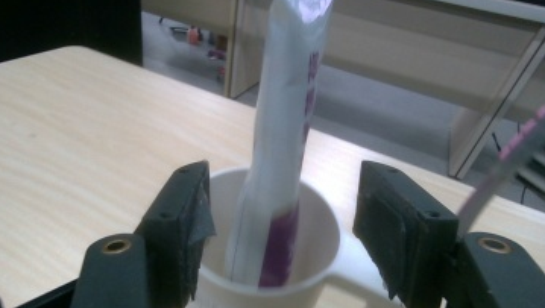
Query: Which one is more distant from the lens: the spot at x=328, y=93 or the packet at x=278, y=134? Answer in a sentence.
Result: From the camera's viewpoint, the farther of the spot at x=328, y=93 and the packet at x=278, y=134 is the spot at x=328, y=93.
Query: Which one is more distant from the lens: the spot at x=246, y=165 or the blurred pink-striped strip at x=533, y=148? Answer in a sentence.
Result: From the camera's viewpoint, the farther of the spot at x=246, y=165 and the blurred pink-striped strip at x=533, y=148 is the spot at x=246, y=165.
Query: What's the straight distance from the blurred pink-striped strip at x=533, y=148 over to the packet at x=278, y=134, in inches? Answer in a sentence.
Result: The vector from the blurred pink-striped strip at x=533, y=148 to the packet at x=278, y=134 has a length of 2.5 inches.
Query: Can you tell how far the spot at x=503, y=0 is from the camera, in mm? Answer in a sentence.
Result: From where the picture was taken, the spot at x=503, y=0 is about 1124 millimeters away.
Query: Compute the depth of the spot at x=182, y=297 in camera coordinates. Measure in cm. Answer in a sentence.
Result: The camera is separated from the spot at x=182, y=297 by 7.1 centimeters.
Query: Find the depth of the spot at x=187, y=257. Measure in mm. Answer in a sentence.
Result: The range from the camera to the spot at x=187, y=257 is 73 millimeters.
